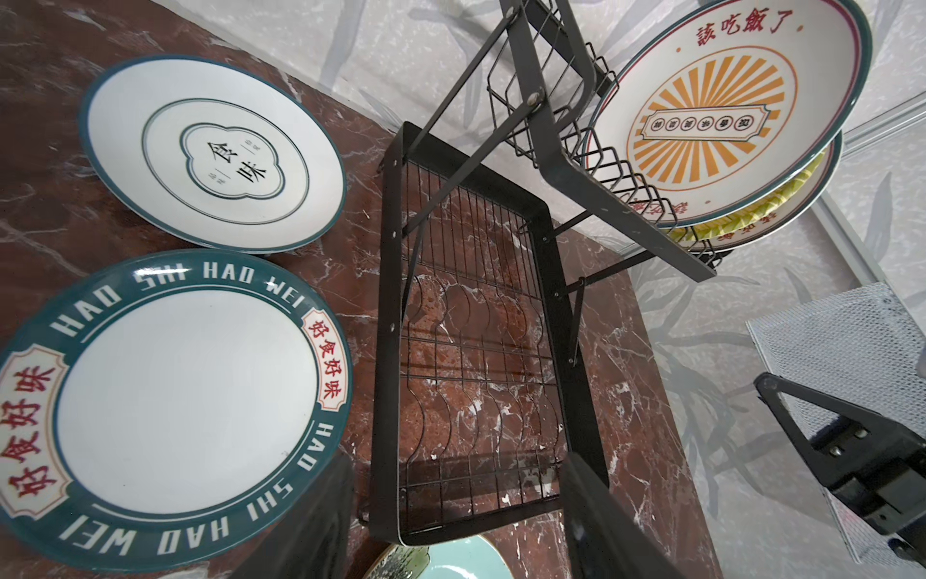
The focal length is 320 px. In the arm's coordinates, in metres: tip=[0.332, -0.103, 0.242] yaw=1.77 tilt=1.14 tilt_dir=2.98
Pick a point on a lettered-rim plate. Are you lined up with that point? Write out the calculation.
Lettered-rim plate: pixel (98, 535)
Where the gripper would land if lowered straight down: (286, 490)
Gap right in the image ≈ -0.092 m
Gap up in the image ≈ -0.021 m
Image right, in the arm's axes = (cos(yaw), sin(yaw)) = (cos(1.77), sin(1.77)) = (-0.198, 0.980)
Image up, in the arm's axes = (-sin(yaw), cos(yaw)) = (-0.980, -0.198)
Move = gap right × image right + gap up × image up = -0.092 × (-0.198, 0.980) + (-0.021) × (-0.980, -0.198) = (0.039, -0.086) m
Target = tip + move = (0.332, -0.103) + (0.039, -0.086) = (0.371, -0.189) m
Distance to move = √(0.039² + (-0.086)²) = 0.094 m
Lined up (within 0.02 m)? 0.094 ≥ 0.02, so no
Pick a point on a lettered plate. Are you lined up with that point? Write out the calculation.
Lettered plate: pixel (217, 158)
Where the gripper would land if lowered straight down: (286, 490)
Gap right in the image ≈ -0.126 m
Gap up in the image ≈ 0.254 m
Image right, in the arm's axes = (cos(yaw), sin(yaw)) = (cos(1.77), sin(1.77)) = (-0.198, 0.980)
Image up, in the arm's axes = (-sin(yaw), cos(yaw)) = (-0.980, -0.198)
Move = gap right × image right + gap up × image up = -0.126 × (-0.198, 0.980) + 0.254 × (-0.980, -0.198) = (-0.224, -0.174) m
Target = tip + move = (0.332, -0.103) + (-0.224, -0.174) = (0.108, -0.277) m
Distance to move = √((-0.224)² + (-0.174)²) = 0.284 m
Lined up (within 0.02 m)? 0.284 ≥ 0.02, so no
